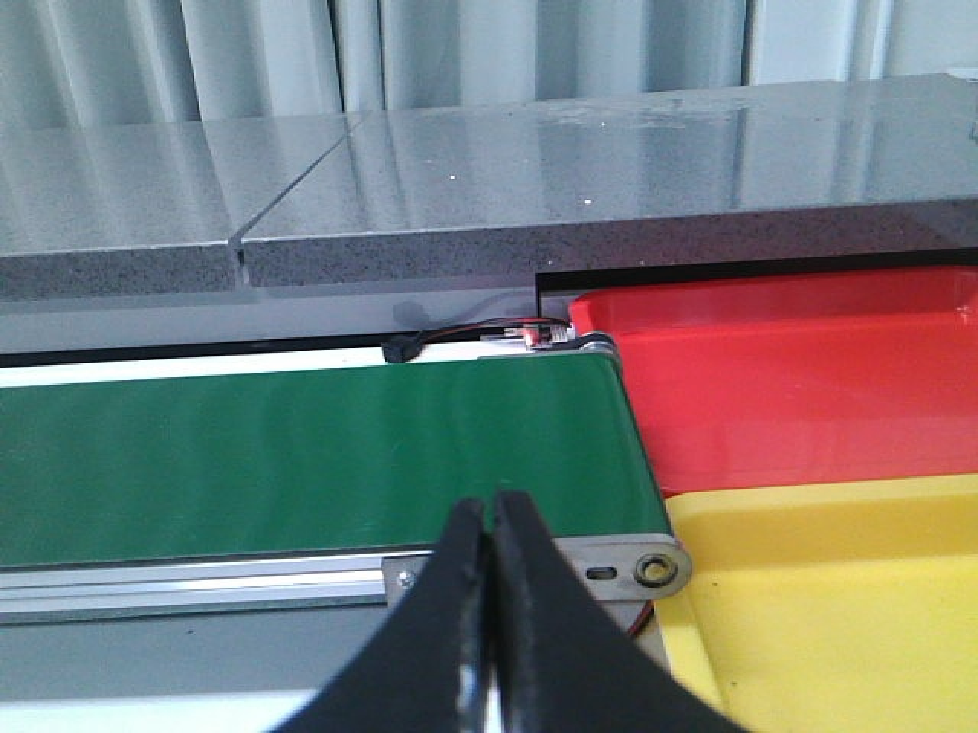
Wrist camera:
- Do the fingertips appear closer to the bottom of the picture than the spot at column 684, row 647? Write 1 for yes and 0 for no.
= 0
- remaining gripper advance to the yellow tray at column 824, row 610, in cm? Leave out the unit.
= 15.9
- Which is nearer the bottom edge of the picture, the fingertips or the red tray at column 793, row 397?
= the fingertips
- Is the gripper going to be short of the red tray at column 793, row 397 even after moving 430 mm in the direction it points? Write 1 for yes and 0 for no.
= 0
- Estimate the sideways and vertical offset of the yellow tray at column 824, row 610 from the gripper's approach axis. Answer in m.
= 0.141 right; 0.143 down
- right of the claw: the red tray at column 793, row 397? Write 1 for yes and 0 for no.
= 1
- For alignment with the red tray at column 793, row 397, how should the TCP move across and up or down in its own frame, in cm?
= 19.5 right; 12.5 down
